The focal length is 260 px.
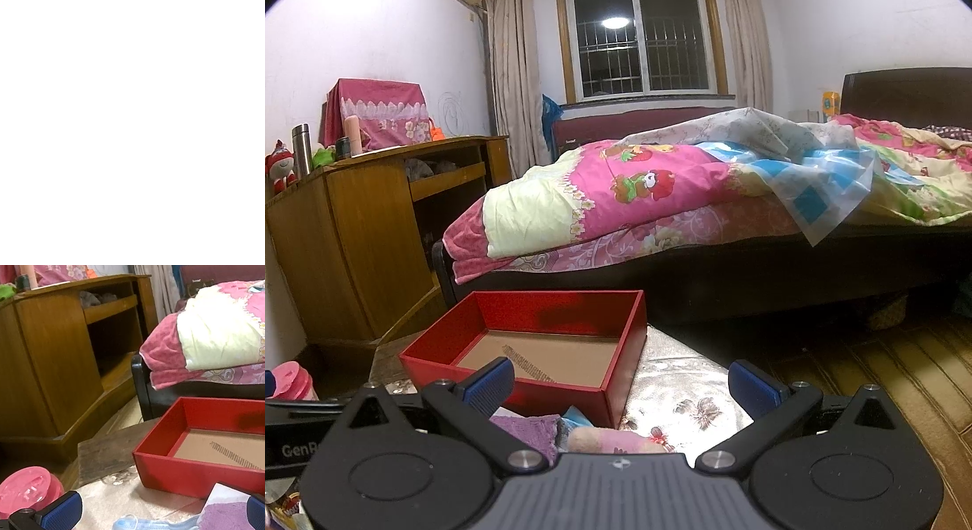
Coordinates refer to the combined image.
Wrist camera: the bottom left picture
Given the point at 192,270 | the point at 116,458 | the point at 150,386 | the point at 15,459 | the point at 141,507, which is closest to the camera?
the point at 141,507

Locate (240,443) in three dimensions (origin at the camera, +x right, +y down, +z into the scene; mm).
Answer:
(190, 79, 420)

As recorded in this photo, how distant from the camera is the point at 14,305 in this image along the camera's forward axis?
0.693 meters

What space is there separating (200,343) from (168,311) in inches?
90.90

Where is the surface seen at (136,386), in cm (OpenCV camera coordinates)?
(0.9, -2.6, 61.7)

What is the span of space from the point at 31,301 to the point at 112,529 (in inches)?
28.56

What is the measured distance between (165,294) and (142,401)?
2313 mm

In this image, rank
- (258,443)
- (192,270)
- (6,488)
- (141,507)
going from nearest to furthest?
(6,488) < (141,507) < (258,443) < (192,270)

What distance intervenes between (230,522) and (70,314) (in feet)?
2.936

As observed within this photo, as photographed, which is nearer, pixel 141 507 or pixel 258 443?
pixel 141 507

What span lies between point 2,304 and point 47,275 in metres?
0.683

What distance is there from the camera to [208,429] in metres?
0.486

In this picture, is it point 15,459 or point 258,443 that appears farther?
point 15,459

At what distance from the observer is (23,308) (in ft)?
2.348

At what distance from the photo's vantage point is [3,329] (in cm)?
74.2

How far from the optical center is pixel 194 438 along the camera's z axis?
47.3cm

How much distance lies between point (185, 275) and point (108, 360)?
5.218ft

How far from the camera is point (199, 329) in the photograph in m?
0.540

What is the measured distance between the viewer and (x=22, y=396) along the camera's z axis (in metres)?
0.843

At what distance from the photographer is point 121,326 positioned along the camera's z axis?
5.302 ft

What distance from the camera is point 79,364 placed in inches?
38.82

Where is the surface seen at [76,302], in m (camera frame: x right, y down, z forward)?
(-0.227, -0.379, 0.964)

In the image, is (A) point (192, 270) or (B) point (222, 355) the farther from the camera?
(A) point (192, 270)
